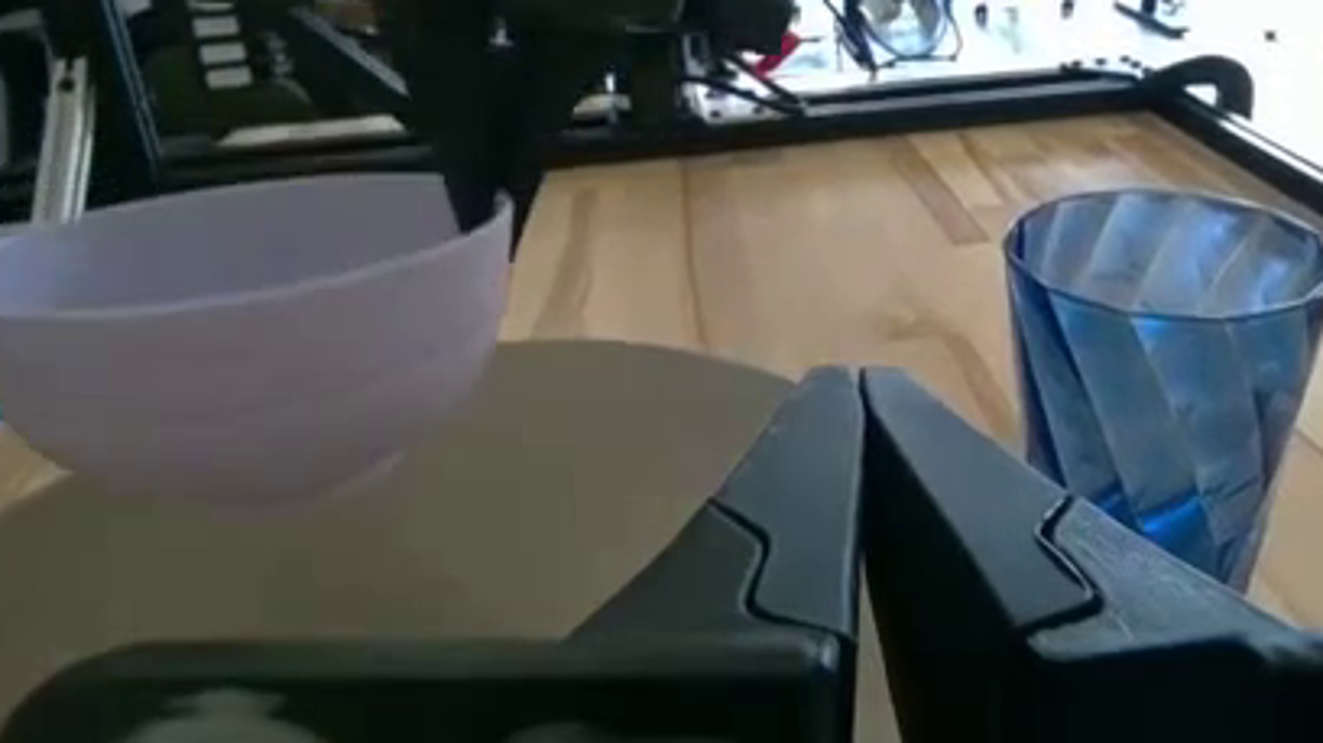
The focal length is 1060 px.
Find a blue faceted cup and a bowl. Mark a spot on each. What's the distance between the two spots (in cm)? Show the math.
Blue faceted cup: at (1175, 283), depth ≈ 31.5 cm
Bowl: at (173, 326), depth ≈ 22.1 cm
Difference across the image ≈ 24.6 cm
Depth difference = 31.5 - 22.1 = 9.4 cm
Total distance = sqrt(difference across the image^2 + depth difference^2) = sqrt(24.6^2 + 9.4^2) = 26.3 cm
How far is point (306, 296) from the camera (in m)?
0.233
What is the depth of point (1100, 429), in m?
0.277
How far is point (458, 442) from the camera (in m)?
0.432
